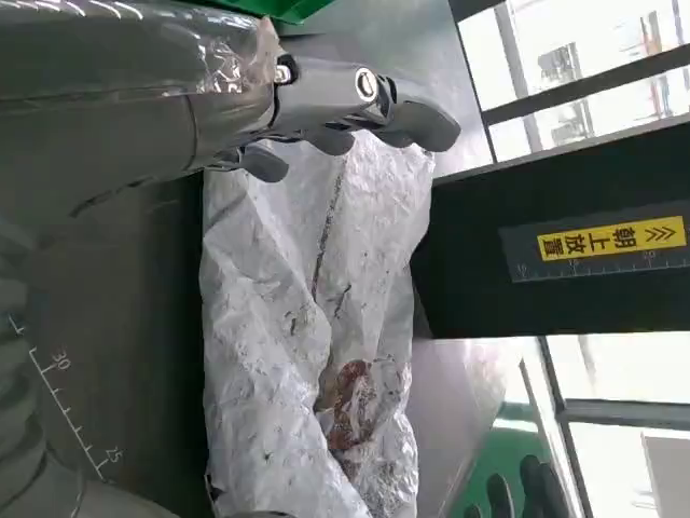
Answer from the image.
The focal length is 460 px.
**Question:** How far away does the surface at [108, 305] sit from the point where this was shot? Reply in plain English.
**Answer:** The surface at [108, 305] sits 200 mm from the camera.

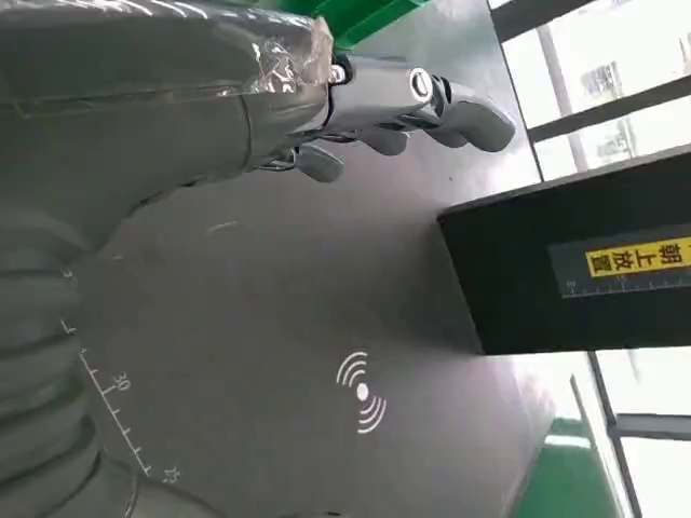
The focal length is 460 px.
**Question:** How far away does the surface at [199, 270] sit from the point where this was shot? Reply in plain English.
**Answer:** The surface at [199, 270] sits 231 mm from the camera.

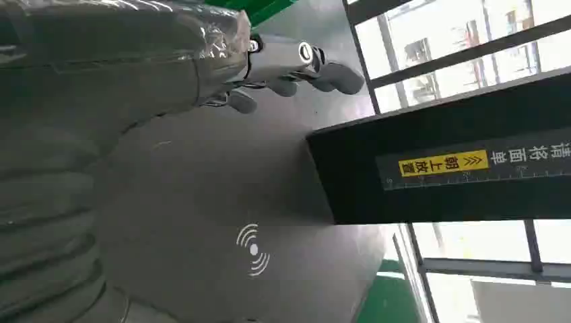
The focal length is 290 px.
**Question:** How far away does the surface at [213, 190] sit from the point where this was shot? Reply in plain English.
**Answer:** The surface at [213, 190] sits 266 mm from the camera.

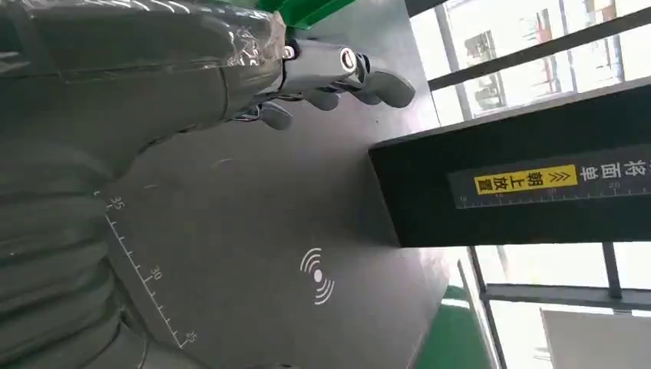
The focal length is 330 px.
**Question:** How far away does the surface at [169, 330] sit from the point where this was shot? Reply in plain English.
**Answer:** The surface at [169, 330] sits 190 mm from the camera.

